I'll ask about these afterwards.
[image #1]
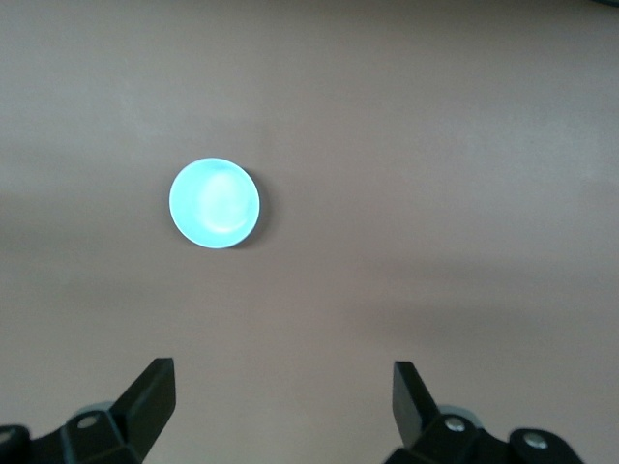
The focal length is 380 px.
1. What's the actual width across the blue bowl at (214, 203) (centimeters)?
I'd put it at 12 cm.
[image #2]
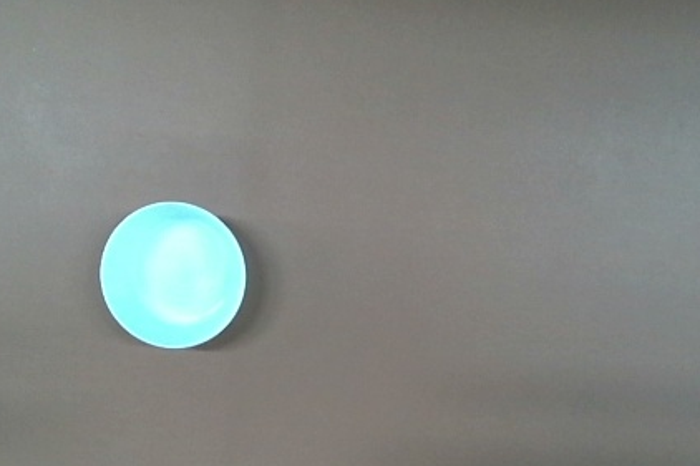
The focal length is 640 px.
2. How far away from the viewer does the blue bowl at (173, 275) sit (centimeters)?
Close to 56 cm.
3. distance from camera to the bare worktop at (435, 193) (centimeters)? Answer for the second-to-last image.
Approximately 54 cm.
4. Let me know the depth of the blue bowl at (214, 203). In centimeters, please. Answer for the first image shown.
The camera is 54 cm from the blue bowl at (214, 203).
